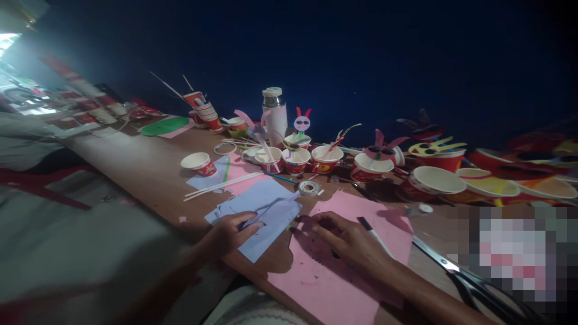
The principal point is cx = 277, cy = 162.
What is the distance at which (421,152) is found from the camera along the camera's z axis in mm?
322

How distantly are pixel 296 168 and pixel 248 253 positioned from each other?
0.250m

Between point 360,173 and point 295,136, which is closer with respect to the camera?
point 360,173

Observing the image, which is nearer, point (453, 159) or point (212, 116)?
point (453, 159)

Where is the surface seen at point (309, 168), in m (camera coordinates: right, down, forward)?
(0.095, 0.024, 0.415)

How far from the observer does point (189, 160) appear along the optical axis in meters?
0.383

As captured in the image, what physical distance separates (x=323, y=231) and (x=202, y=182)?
1.177ft

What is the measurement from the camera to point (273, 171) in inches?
15.67

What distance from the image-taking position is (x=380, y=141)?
258 mm

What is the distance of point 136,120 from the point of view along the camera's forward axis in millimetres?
865

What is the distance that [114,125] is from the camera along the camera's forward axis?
0.857 m

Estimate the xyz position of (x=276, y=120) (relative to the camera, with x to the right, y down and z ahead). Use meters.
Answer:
(-0.001, -0.156, 0.402)

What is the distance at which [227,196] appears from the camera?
373 mm

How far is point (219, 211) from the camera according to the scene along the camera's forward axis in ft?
1.109

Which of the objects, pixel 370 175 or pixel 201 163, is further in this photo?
pixel 201 163

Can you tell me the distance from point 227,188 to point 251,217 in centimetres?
16.4

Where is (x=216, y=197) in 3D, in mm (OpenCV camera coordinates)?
(-159, 125, 372)

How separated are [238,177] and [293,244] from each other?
259 mm

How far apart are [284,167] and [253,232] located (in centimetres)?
22.8

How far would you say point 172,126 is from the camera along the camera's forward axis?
2.516 ft

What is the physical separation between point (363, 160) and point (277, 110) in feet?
0.892
